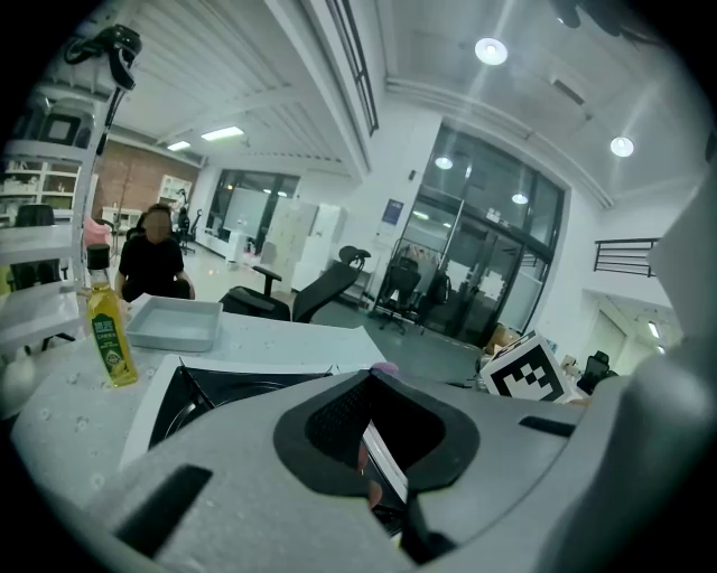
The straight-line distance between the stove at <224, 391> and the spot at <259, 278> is 3.7 m.
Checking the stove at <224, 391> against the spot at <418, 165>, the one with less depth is the stove at <224, 391>.
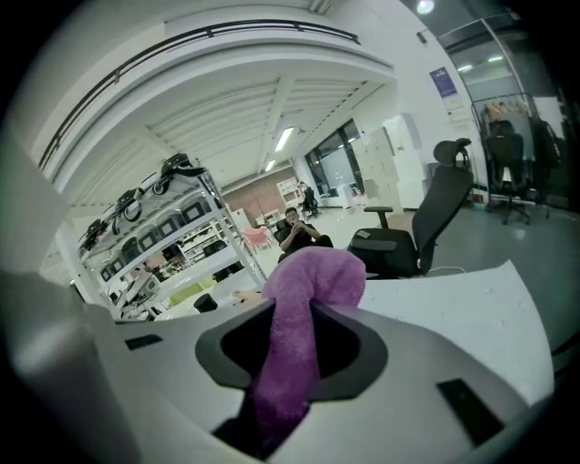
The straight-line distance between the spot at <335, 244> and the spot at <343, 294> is 2.6 m.
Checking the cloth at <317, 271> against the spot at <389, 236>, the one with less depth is the cloth at <317, 271>.
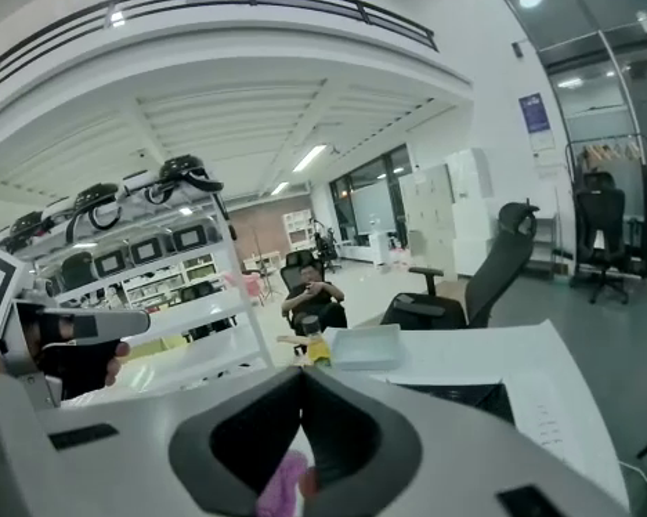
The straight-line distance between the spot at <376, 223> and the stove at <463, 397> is 4.8 m.
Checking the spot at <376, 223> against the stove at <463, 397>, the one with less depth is the stove at <463, 397>.
